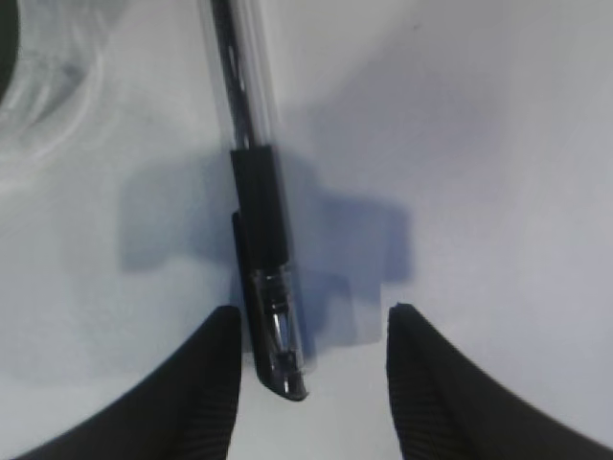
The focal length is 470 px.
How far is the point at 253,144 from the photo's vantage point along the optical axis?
112 mm

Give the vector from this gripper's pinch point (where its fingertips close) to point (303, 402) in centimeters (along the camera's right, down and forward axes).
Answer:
(-0.3, 2.0, 1.0)

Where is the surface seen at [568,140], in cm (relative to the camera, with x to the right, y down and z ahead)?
(6.7, -1.9, 12.2)

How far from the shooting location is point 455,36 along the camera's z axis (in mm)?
115

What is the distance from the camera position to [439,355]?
0.301 feet

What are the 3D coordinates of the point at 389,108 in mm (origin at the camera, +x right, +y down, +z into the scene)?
(20, -26, 117)

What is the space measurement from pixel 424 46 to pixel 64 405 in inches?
5.11

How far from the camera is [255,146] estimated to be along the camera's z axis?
0.367ft

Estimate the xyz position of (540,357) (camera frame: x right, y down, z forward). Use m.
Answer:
(0.066, 0.040, 0.135)

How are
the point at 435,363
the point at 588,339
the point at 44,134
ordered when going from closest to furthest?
the point at 435,363 → the point at 44,134 → the point at 588,339

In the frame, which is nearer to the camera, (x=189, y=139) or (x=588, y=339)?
(x=189, y=139)

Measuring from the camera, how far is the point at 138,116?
0.367ft

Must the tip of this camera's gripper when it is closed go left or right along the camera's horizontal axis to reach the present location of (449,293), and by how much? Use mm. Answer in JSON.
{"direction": "right", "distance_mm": 36}

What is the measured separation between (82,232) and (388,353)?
0.081 m

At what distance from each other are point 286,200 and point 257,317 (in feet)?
0.101

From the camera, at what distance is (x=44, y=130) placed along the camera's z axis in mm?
109

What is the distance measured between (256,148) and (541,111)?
0.238ft

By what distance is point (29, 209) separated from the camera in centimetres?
11.4

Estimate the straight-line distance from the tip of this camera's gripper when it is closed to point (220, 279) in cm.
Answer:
2.9

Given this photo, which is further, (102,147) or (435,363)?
(102,147)

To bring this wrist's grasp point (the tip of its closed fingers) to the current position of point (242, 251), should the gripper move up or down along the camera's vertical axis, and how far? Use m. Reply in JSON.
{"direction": "up", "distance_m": 0.023}

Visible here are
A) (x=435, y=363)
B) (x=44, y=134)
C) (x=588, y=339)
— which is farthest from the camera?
(x=588, y=339)

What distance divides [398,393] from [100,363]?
76 mm

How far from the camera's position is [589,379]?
137 millimetres

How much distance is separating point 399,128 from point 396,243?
30mm

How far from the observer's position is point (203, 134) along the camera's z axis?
11.4 centimetres
